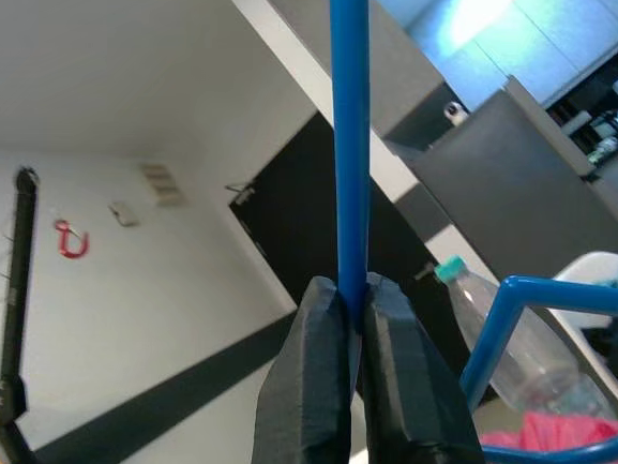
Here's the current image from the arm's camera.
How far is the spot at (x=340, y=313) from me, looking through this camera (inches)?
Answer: About 3.4 in.
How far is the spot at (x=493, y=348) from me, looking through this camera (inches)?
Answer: About 4.6 in.
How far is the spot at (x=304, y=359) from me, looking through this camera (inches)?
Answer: About 2.8 in.
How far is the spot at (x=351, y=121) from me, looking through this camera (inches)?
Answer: About 3.1 in.
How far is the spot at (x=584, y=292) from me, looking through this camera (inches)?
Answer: About 4.1 in.
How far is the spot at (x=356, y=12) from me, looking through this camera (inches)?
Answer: About 2.8 in.
